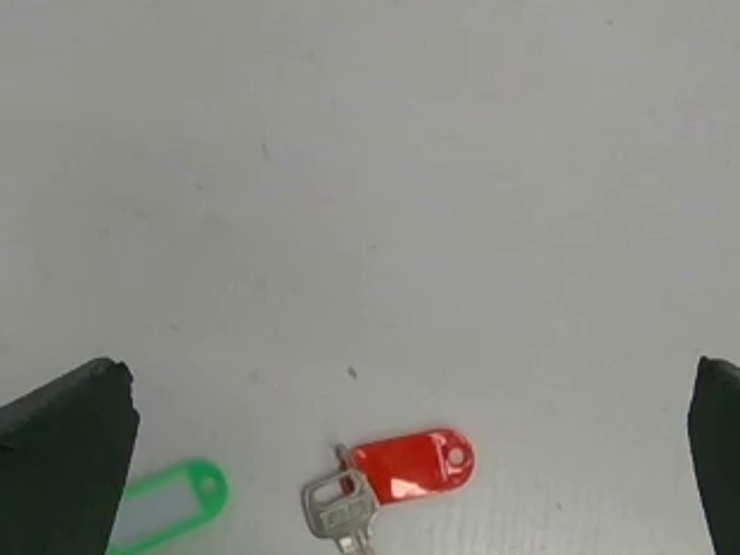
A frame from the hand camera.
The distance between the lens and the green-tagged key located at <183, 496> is 316 mm.
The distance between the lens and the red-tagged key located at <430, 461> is 332 mm.
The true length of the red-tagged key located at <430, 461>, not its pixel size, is 39 mm.
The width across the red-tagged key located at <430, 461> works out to 22 mm.
